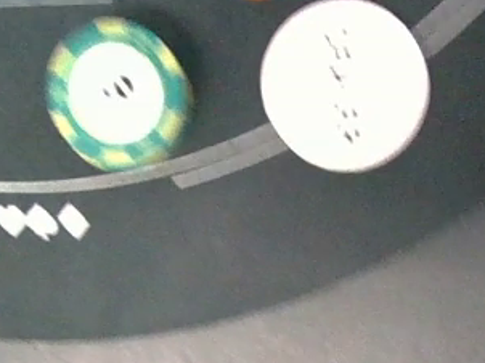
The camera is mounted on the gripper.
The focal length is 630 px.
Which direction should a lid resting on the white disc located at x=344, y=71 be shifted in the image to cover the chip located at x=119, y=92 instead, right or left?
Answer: left
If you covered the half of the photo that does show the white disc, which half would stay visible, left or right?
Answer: left
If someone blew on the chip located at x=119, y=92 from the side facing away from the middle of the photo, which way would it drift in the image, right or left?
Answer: right
